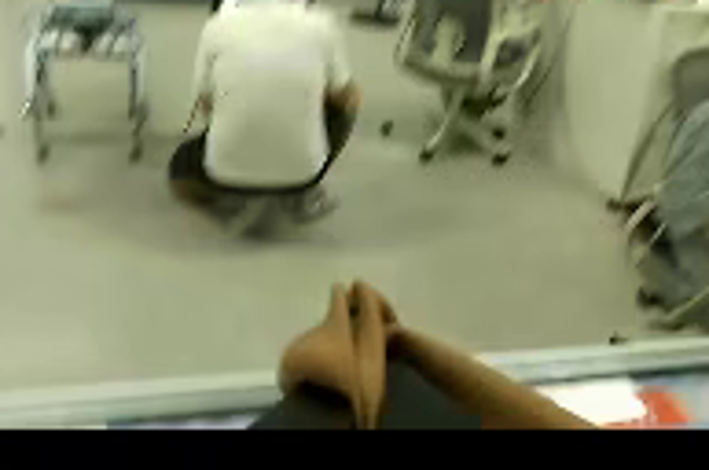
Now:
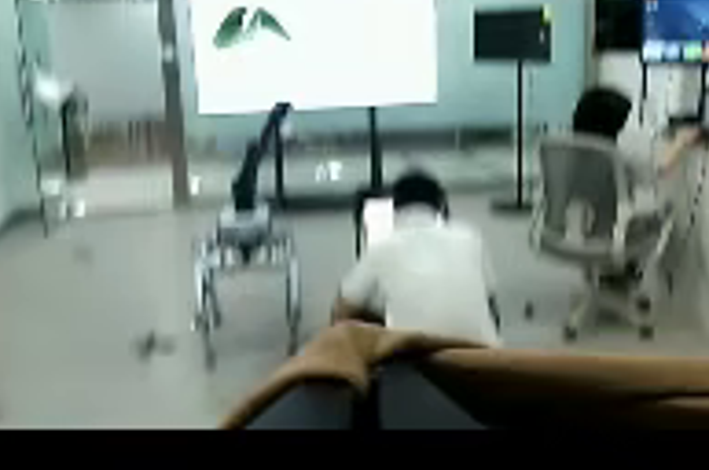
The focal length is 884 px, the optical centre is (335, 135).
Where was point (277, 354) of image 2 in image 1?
[120, 153]
